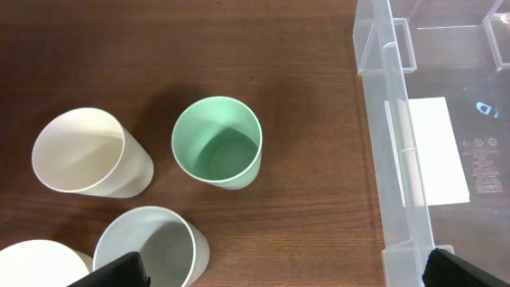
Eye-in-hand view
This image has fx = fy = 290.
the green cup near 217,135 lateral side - Left.
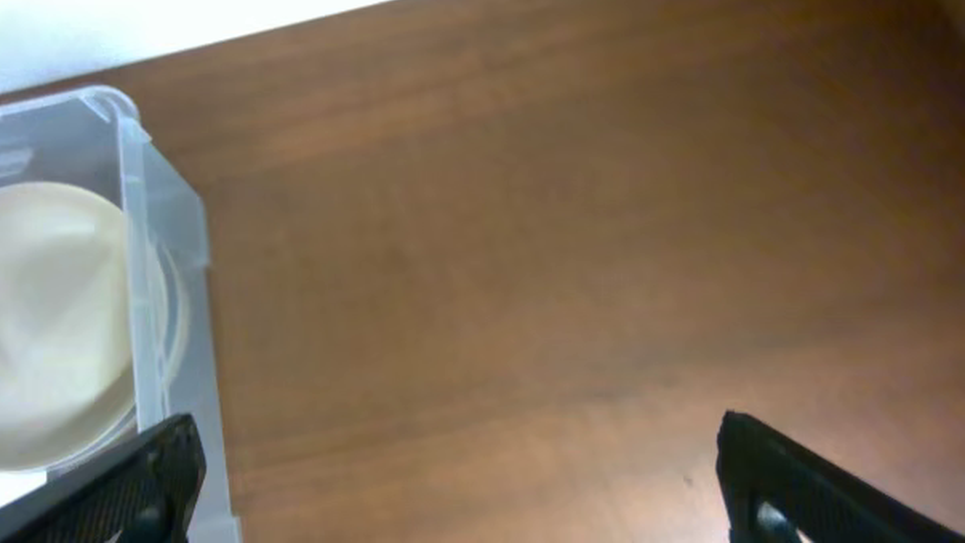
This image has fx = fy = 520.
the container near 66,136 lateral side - Left.
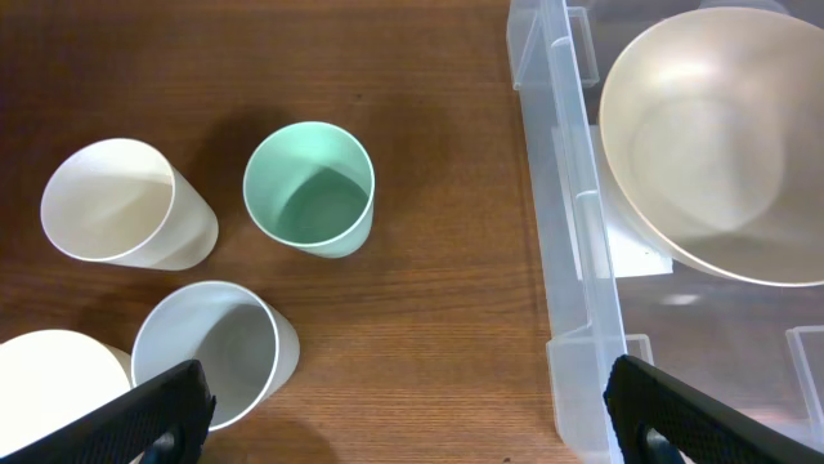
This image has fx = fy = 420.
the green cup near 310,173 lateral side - Left.
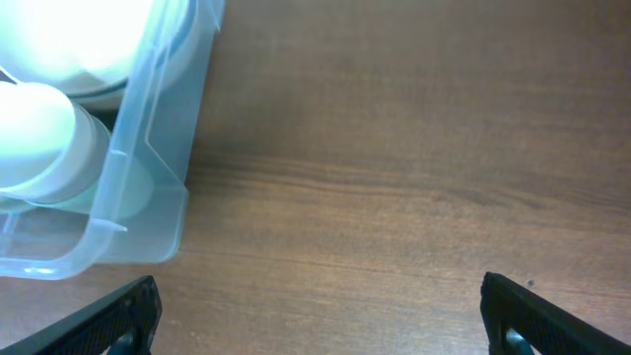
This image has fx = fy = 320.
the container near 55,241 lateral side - Left.
